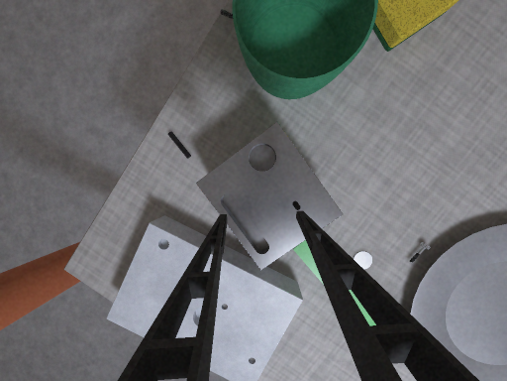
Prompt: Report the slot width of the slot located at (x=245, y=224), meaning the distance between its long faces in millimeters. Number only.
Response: 14

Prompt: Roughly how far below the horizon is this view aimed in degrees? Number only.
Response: 84

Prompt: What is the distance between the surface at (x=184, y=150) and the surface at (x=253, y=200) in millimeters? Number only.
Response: 110

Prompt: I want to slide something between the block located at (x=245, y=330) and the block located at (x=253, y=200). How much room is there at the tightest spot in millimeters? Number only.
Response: 18

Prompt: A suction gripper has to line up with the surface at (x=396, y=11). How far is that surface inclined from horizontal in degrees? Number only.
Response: 0

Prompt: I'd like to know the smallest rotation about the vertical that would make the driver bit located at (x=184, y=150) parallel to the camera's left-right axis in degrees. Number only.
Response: 51

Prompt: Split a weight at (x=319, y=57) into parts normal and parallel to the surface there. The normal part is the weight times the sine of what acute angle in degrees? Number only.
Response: 90

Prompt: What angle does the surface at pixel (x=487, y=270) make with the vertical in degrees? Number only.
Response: 89

